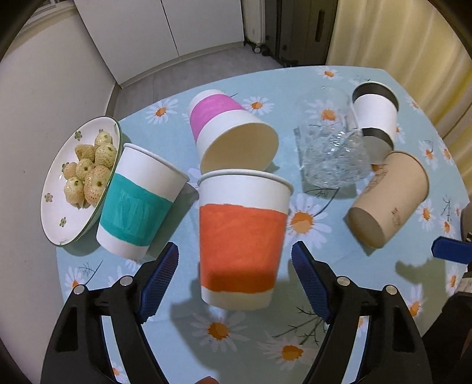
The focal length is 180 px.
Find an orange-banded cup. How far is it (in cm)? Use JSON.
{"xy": [243, 204], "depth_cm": 11.2}
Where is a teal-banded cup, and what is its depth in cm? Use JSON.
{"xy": [146, 184], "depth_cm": 13.1}
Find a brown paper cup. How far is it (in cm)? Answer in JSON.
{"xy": [379, 219], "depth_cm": 11.4}
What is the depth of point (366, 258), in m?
0.15
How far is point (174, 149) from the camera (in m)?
0.21
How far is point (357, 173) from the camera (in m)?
0.14
